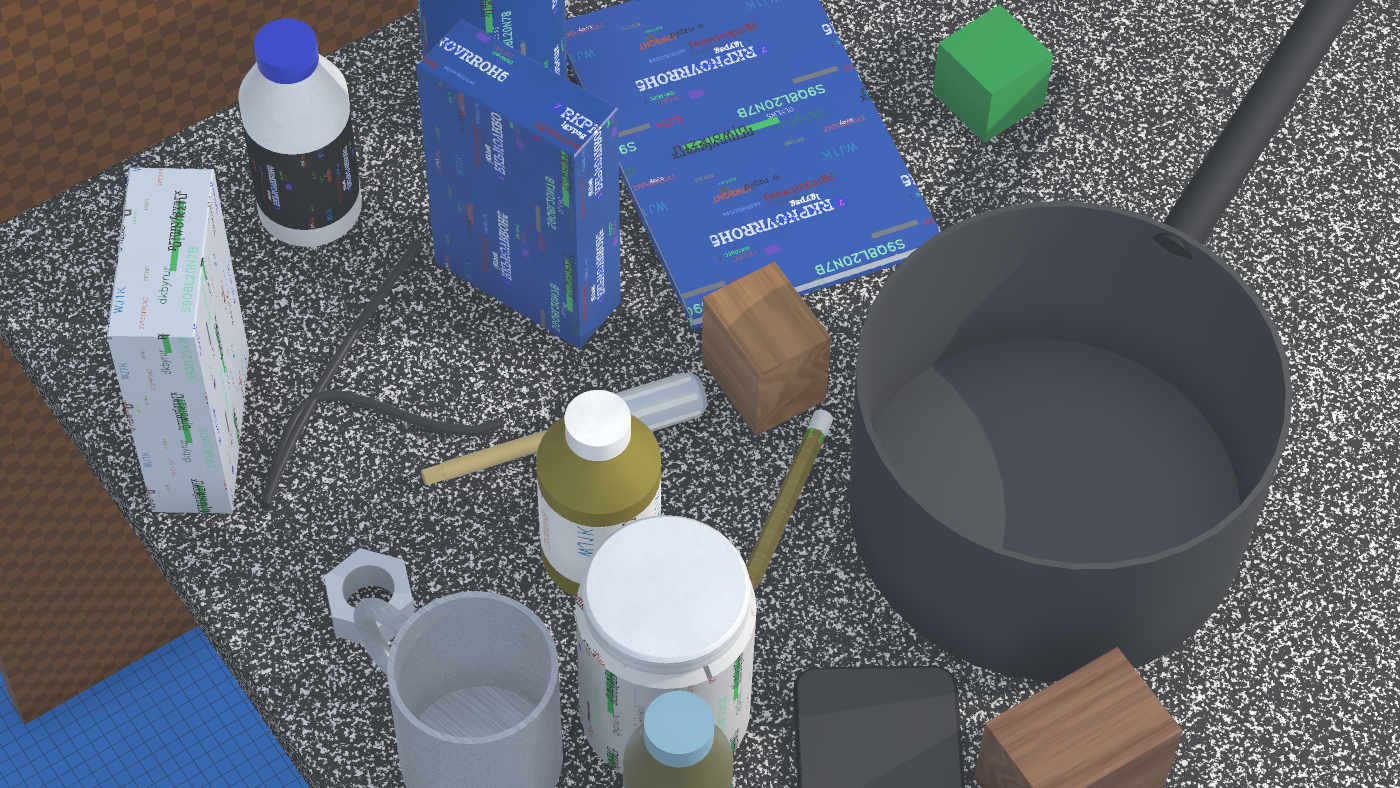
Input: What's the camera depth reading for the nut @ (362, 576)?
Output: about 1.54 metres
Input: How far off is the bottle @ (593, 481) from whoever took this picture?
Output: about 1.46 metres
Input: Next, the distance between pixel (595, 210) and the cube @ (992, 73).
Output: about 0.25 metres
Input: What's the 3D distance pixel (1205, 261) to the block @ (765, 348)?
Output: about 0.21 metres
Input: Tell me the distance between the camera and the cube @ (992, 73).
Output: about 1.66 metres
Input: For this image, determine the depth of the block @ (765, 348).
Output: about 1.55 metres
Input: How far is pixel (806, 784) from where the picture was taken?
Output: about 1.48 metres
